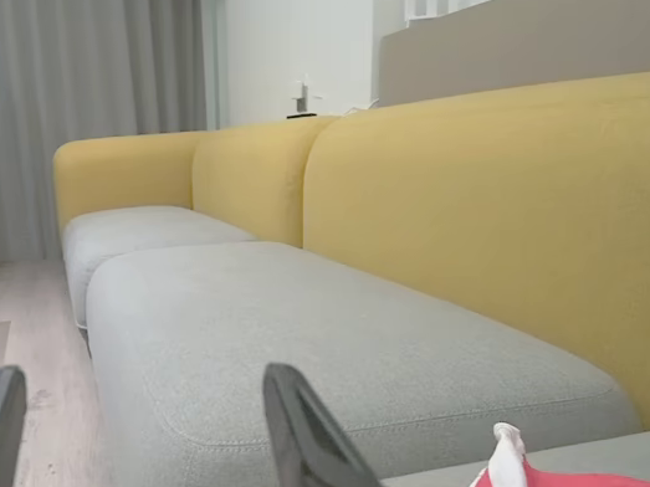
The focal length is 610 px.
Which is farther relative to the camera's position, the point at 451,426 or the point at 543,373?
the point at 543,373

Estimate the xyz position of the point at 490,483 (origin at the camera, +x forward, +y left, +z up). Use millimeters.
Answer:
(386, -98, -144)

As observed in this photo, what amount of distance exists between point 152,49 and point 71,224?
1.440m

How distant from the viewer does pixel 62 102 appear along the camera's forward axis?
3.252 meters

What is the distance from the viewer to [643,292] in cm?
83.3

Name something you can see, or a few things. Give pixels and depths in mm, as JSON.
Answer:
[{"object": "yellow backrest", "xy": [587, 234], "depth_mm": 905}]

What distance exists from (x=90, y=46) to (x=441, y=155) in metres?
2.716

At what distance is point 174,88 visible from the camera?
353.0 centimetres

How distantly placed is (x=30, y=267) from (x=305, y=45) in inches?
68.18

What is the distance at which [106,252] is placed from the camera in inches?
62.13

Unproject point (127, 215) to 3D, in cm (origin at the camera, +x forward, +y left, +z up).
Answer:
(234.5, 76.0, 12.4)

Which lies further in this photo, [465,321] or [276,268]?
[276,268]

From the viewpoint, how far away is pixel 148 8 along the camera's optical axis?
341.3cm

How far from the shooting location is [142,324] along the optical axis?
36.17 inches

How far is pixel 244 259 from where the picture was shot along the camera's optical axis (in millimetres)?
1368

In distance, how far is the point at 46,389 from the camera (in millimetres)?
1440

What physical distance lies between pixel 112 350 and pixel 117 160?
6.033 ft
